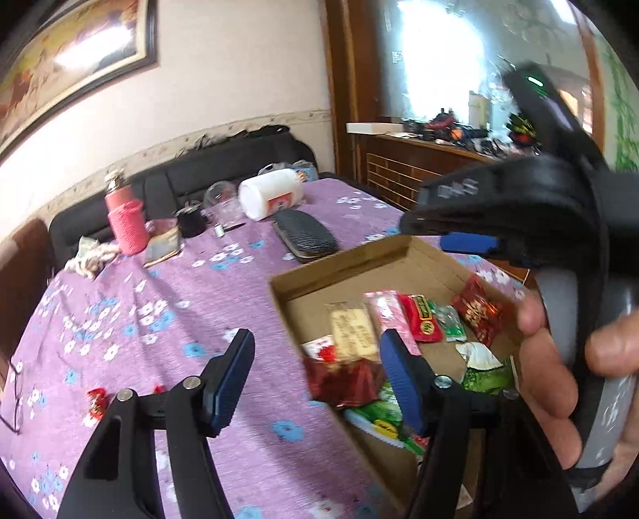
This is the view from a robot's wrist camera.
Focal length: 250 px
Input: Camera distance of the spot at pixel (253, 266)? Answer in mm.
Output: 350
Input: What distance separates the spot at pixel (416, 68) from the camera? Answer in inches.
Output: 34.7
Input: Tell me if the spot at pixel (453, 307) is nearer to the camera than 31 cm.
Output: yes
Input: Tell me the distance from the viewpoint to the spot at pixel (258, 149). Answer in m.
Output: 1.330
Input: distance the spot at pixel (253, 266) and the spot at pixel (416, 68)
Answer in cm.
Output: 131.8
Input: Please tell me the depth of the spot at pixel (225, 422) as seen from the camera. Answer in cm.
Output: 6.9
